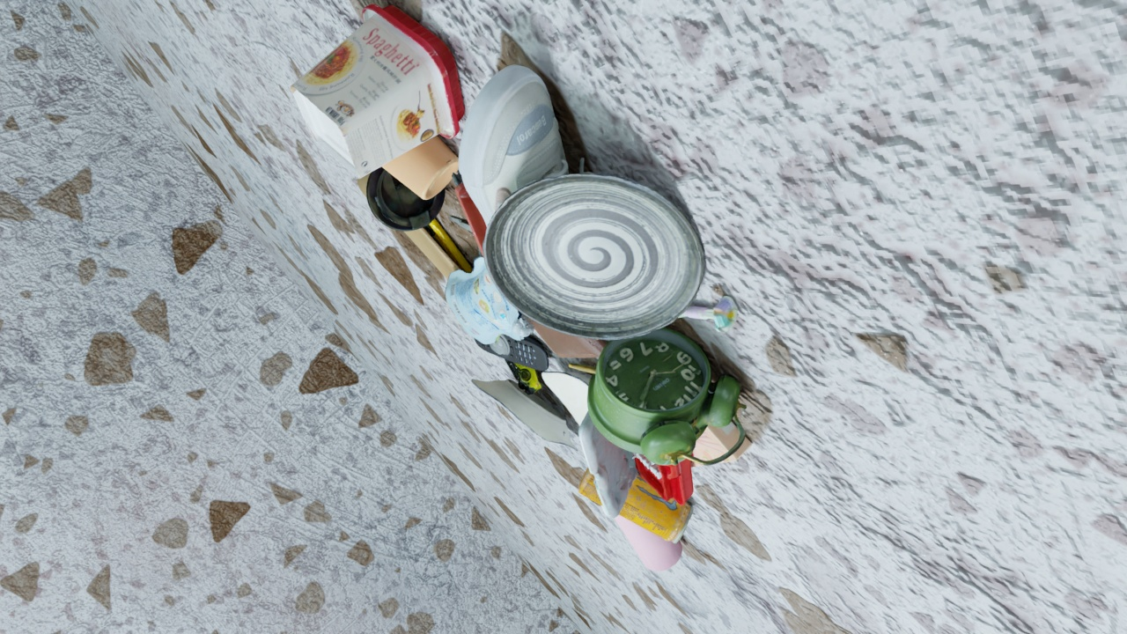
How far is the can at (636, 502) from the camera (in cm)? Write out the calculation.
Edge pixels: (585, 473), (686, 525)
Physical size across the line of sight ≈ 15.0 cm
Size in pixels = √((686 − 585)² + (525 − 473)²) = 114 px
Focal length ≈ 810 px
Distance from the camera = focal length × physical size ÷ size in pixels = 810 × 15.0 ÷ 114 = 106.6 cm
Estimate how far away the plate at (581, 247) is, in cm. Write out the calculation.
Edge pixels: (483, 255), (705, 255)
Physical size across the line of sight ≈ 18.0 cm
Size in pixels = 705 − 483 = 222 px
Distance from the camera = focal length × physical size ÷ size in pixels = 810 × 18.0 ÷ 222 = 65.7 cm
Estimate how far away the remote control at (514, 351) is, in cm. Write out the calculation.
Edge pixels: (476, 342), (550, 365)
Physical size across the line of sight ≈ 10.8 cm
Size in pixels = √((550 − 476)² + (365 − 342)²) = 77 px
Distance from the camera = focal length × physical size ÷ size in pixels = 810 × 10.8 ÷ 77 = 113.6 cm
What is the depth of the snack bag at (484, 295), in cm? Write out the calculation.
Edge pixels: (476, 258), (528, 336)
Physical size across the line of sight ≈ 11.5 cm
Size in pixels = √((528 − 476)² + (336 − 258)²) = 94 px
Distance from the camera = focal length × physical size ÷ size in pixels = 810 × 11.5 ÷ 94 = 99.1 cm
